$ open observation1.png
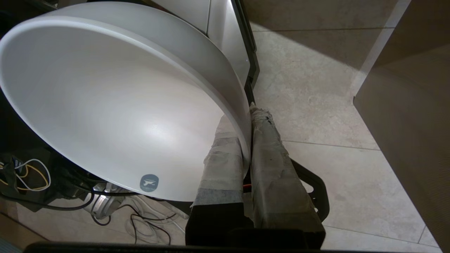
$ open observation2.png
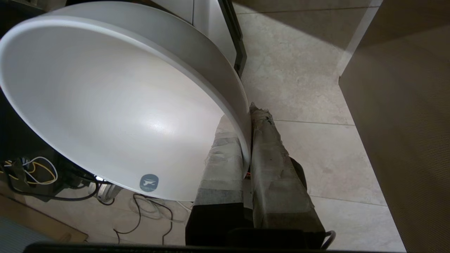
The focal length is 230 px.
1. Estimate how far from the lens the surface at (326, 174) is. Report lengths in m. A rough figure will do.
0.86 meters
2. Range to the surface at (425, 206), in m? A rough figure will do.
0.22 meters
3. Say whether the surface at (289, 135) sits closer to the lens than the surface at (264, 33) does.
no
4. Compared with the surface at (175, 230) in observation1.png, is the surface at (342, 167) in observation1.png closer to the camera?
yes
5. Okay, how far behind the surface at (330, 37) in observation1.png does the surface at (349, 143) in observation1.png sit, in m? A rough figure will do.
0.10 meters
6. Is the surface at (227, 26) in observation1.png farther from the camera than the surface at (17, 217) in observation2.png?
no
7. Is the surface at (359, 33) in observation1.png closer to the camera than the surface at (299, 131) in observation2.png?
yes
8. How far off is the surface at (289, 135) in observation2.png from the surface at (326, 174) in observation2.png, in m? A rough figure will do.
0.22 meters
